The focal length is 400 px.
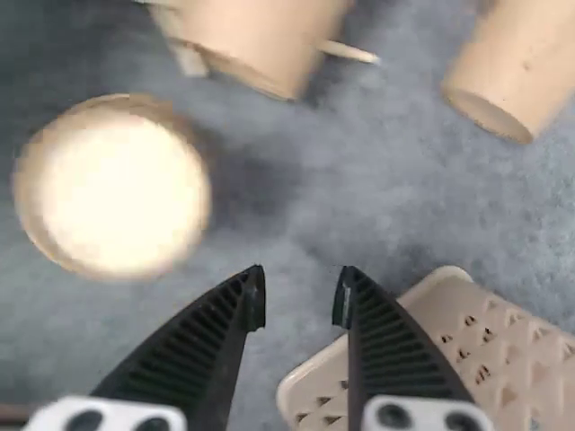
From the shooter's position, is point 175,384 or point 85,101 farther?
point 85,101

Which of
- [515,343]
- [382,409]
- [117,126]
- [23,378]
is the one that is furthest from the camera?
[23,378]

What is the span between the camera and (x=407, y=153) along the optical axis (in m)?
0.235

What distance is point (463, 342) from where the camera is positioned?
0.193 meters

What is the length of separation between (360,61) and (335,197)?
2.95 inches

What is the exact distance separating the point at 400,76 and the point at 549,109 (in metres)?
0.076

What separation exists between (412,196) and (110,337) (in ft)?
0.620

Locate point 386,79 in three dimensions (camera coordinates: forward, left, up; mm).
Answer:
(225, -50, 76)

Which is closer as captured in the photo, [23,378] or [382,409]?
[382,409]

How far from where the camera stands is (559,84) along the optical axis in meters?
0.181

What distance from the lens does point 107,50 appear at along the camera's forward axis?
0.646 ft

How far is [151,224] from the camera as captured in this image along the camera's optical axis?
0.460ft

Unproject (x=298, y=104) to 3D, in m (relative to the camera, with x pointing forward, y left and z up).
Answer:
(0.218, -0.001, 0.060)

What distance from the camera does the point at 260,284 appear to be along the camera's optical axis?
0.418 feet

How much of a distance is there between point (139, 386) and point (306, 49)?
0.429 ft

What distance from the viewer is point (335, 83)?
0.721 ft

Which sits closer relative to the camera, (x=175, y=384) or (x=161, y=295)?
(x=175, y=384)

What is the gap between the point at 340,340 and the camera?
0.248 metres

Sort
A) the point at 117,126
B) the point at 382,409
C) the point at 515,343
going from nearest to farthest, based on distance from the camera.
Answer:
1. the point at 382,409
2. the point at 117,126
3. the point at 515,343

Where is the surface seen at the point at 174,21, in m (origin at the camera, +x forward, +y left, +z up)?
(0.199, 0.059, 0.095)

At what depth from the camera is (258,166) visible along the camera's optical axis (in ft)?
0.723

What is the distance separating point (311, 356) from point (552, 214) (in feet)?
0.582

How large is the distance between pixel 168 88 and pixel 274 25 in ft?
0.266
